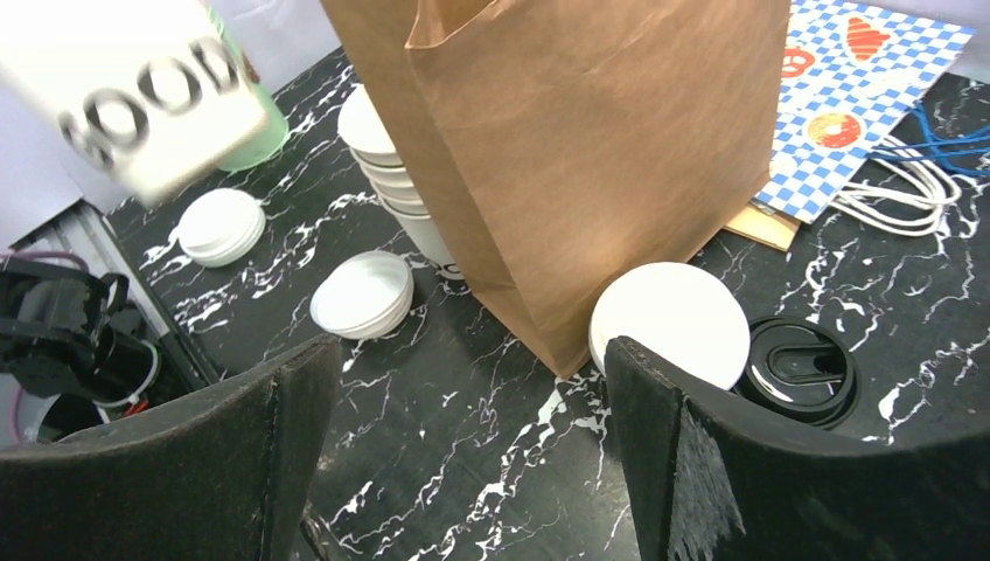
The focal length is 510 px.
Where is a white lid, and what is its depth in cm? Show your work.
Pixel: (668, 306)
Endpoints: (596, 307), (748, 334)
Span in the image = sqrt((748 - 596)^2 + (334 - 307)^2) = 154 px
Actual span ≈ 8.7 cm
Distance = focal length * actual span / span in the image = 510 * 8.7 / 154 = 28.8 cm
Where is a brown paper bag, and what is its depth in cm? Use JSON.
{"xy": [579, 111], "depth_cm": 21.0}
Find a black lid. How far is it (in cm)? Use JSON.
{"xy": [799, 380], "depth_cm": 34.7}
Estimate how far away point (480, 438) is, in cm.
39.5
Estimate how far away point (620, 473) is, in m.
0.36
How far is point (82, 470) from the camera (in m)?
0.06
